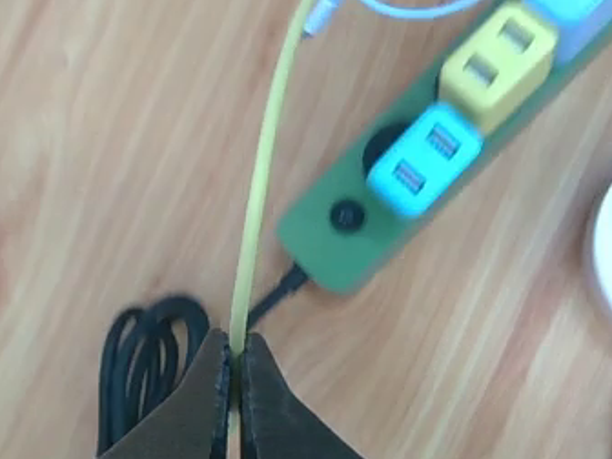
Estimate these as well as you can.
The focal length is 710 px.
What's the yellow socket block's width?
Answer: Around 0.043 m
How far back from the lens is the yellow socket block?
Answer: Around 0.260 m
